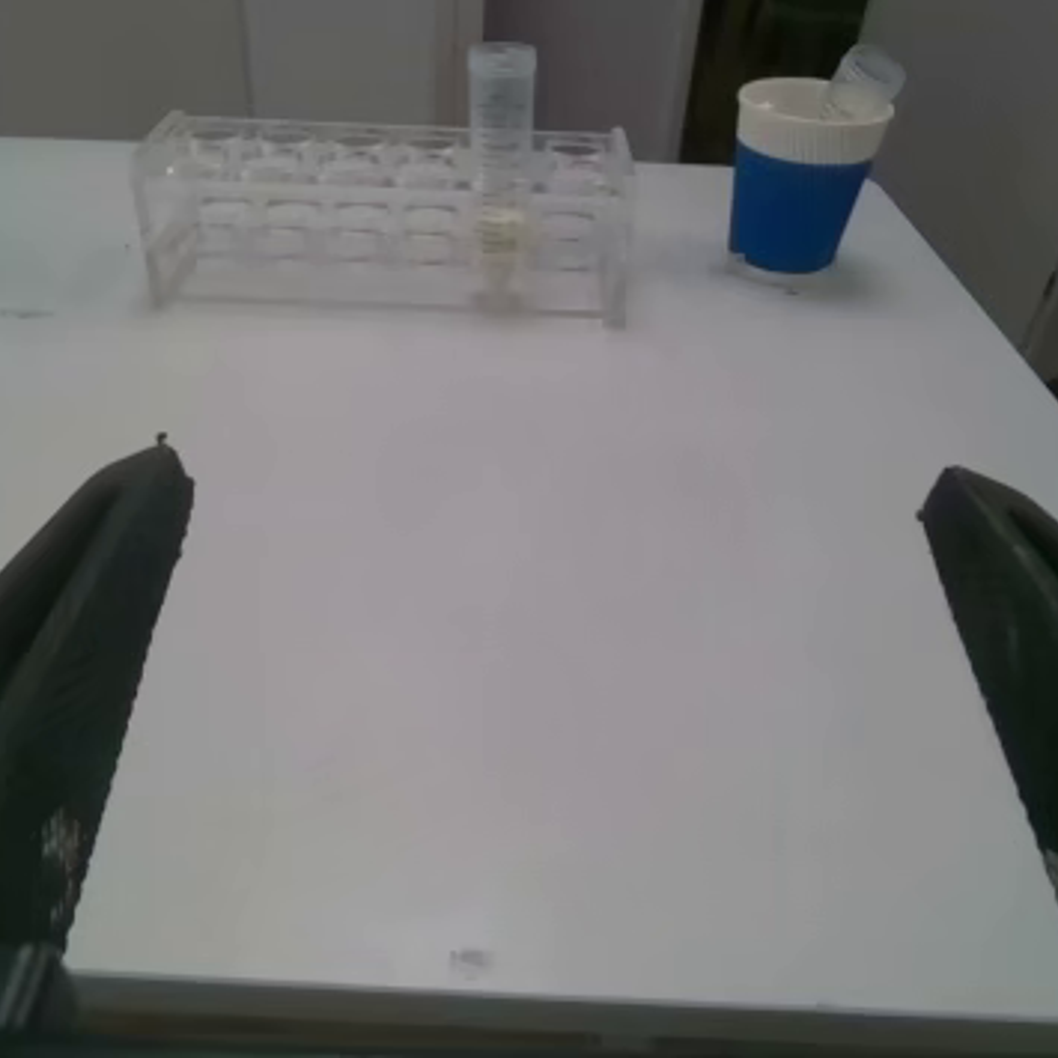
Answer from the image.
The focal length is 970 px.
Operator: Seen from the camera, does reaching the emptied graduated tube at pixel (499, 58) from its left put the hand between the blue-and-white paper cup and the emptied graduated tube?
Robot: No.
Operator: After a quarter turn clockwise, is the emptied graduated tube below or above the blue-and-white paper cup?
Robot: Above.
